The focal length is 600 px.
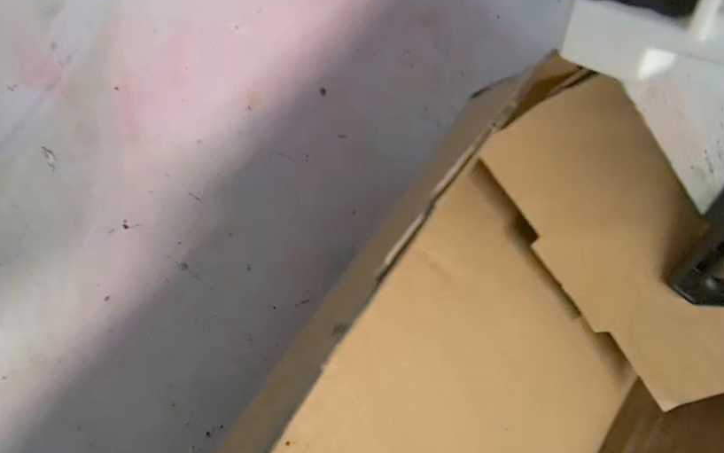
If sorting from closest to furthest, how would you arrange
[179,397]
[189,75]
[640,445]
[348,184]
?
[179,397] → [189,75] → [348,184] → [640,445]

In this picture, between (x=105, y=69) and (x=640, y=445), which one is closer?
(x=105, y=69)

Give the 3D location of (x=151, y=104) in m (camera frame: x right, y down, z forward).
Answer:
(-0.087, -0.046, 0.234)

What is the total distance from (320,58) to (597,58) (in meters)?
0.12

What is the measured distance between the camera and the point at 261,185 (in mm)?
248

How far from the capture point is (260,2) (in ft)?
0.86

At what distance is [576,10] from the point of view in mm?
187

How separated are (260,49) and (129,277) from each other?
0.11 meters

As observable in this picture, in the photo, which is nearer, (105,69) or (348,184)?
(105,69)

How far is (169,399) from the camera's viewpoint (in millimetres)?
216

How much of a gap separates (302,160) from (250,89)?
0.04m

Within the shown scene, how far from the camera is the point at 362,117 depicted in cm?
27.5

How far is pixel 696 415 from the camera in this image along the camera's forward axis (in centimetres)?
28.5

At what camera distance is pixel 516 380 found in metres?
0.28

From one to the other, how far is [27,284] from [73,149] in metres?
0.05

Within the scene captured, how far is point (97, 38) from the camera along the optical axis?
22.9 cm

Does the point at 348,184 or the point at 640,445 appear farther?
the point at 640,445

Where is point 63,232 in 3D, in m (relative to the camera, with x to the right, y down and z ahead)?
(-0.114, 0.003, 0.210)

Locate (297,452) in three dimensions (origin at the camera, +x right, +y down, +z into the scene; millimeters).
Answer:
(-27, 85, 232)

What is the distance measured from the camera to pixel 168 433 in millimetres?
214

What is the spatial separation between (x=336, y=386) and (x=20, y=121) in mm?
157

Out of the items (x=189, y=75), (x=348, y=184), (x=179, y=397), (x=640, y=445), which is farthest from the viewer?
(x=640, y=445)

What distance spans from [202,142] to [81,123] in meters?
0.05
